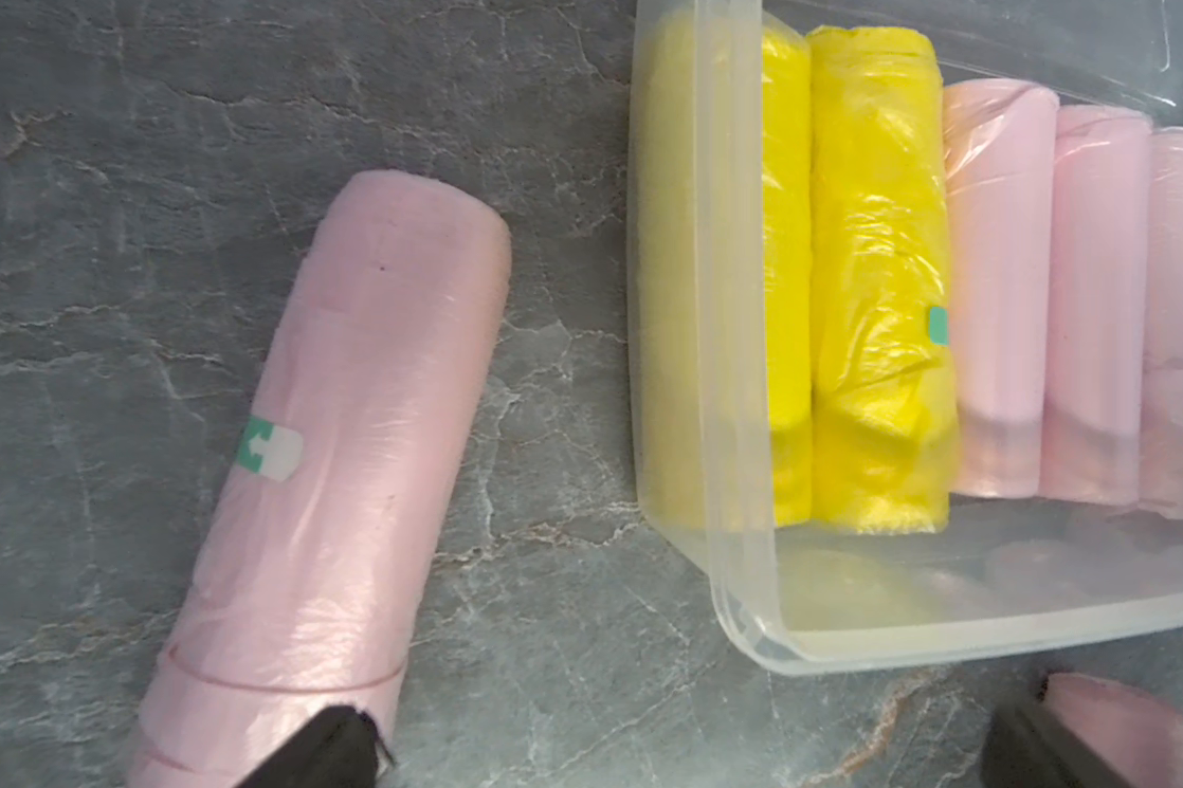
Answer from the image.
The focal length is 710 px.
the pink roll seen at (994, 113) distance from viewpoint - 9.0 inches
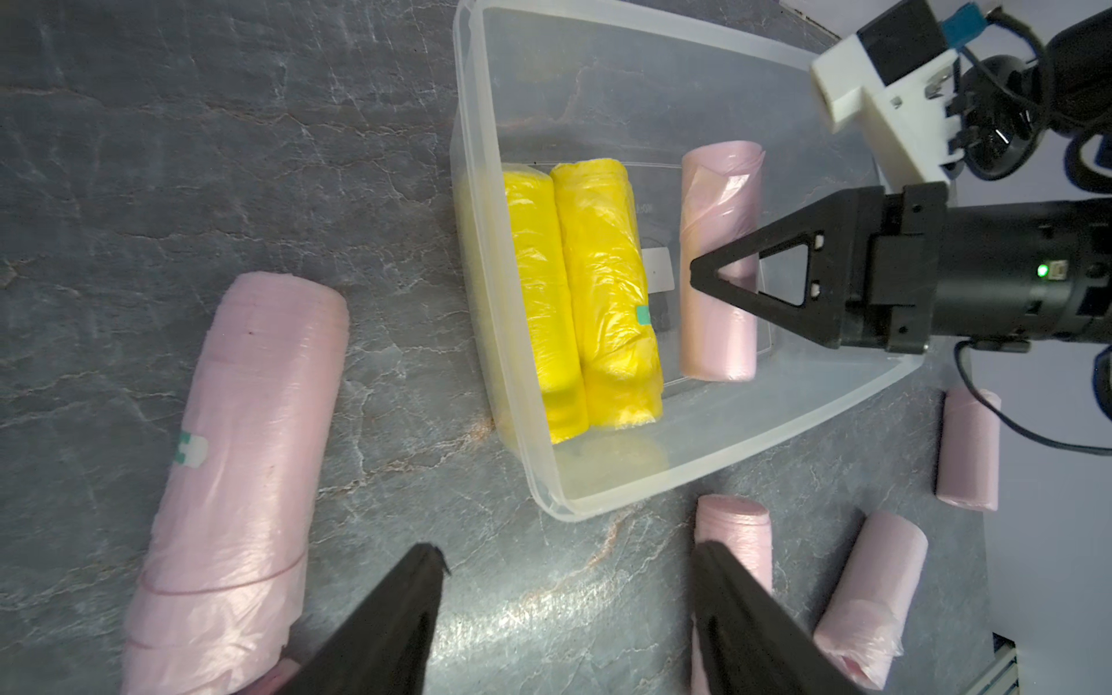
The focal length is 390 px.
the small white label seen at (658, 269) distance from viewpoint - 11.4 inches
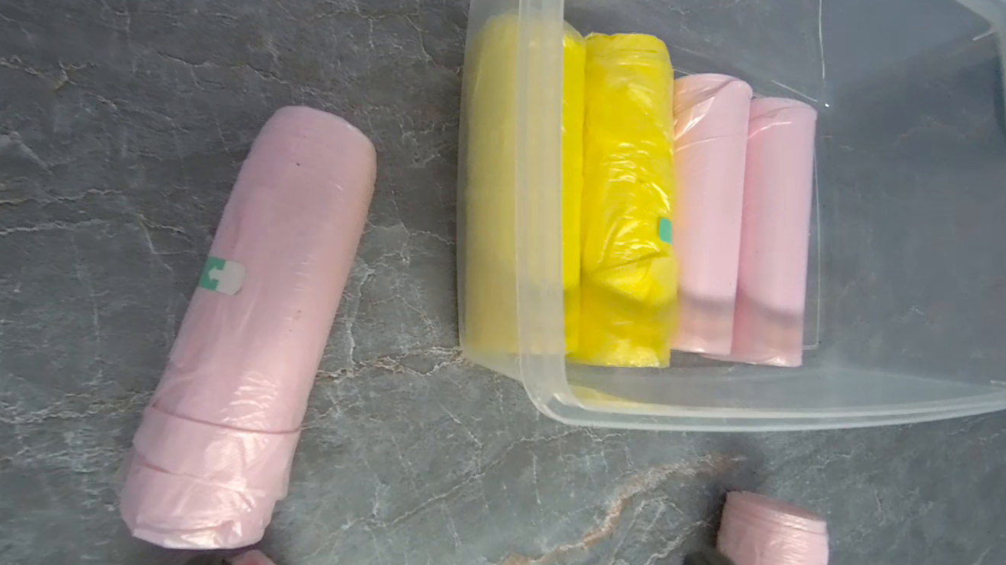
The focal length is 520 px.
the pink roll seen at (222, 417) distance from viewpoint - 6.4 inches
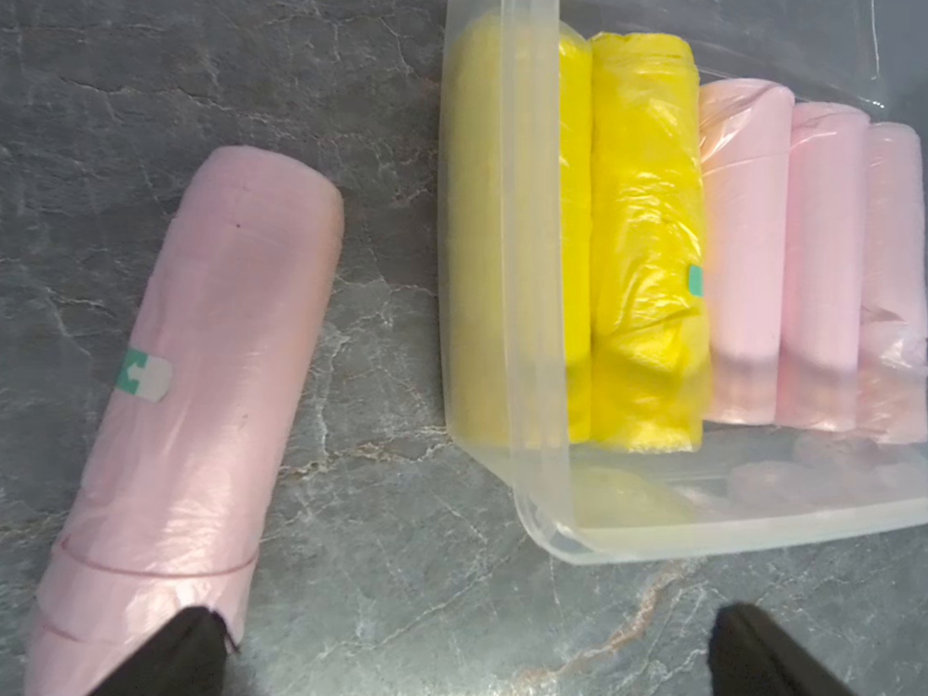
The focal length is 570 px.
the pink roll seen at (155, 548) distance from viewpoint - 5.5 inches
